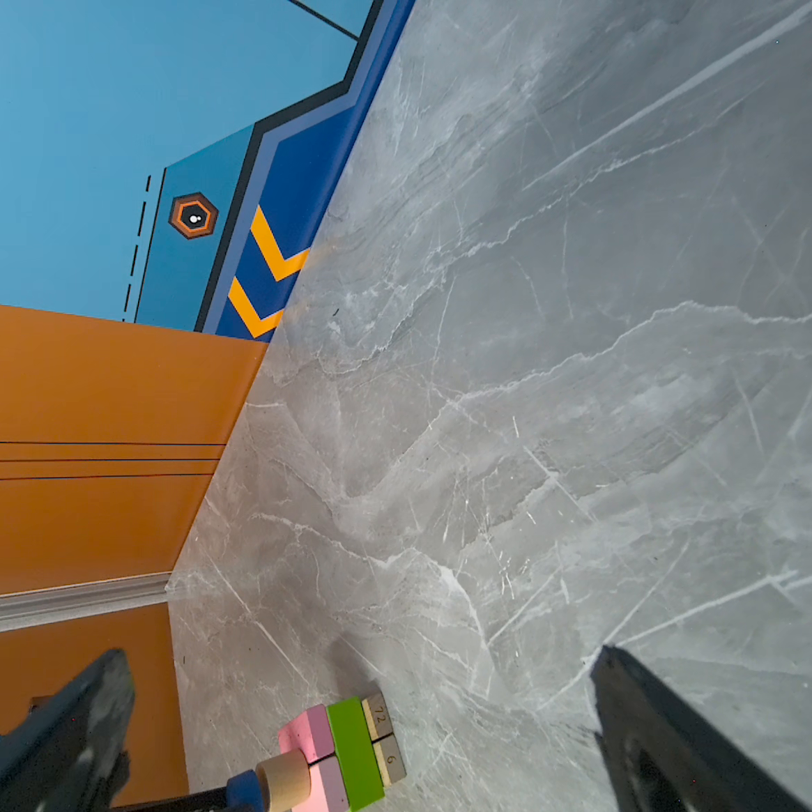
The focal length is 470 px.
From where the fingers are now, what move reaches the lime-green bar at (x=361, y=776)? Give all three directions. (Unit: centimeters) Reply in plain English. Answer: About 0.1 cm right, 27.2 cm down and 11.9 cm forward.
Check the distance from my fingertips to the tan cylinder at (x=282, y=774). (Unit: centimeters) Reply in plain English. Answer: I estimate 29.2 cm.
